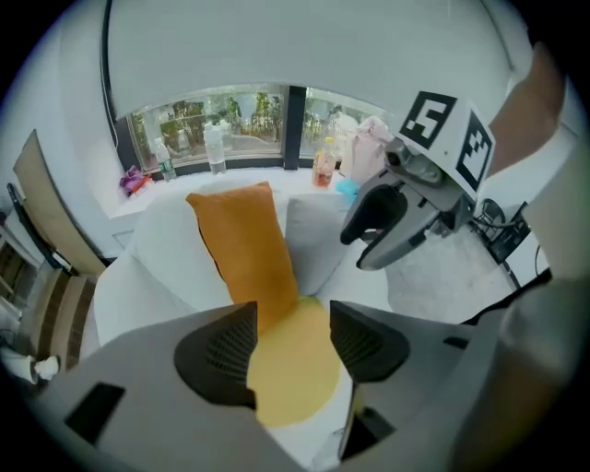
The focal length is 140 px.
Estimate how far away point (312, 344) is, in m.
0.32
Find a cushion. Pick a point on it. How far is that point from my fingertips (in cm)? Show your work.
Where the fingertips would meet: pixel (305, 299), depth ≈ 11.0 cm
Cushion: pixel (241, 249), depth ≈ 29.2 cm
Ahead = object depth - fingertip depth = 29.2 - 11.0 = 18.2 cm
Right of the fingertips ≈ -12.5 cm
Down from the fingertips ≈ -2.3 cm
Straight-line distance = sqrt(ahead^2 + right^2 + down^2) = sqrt(18.2^2 + (-12.5)^2 + (-2.3)^2) = 22.2 cm
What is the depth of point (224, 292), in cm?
35.4
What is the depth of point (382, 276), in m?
0.45
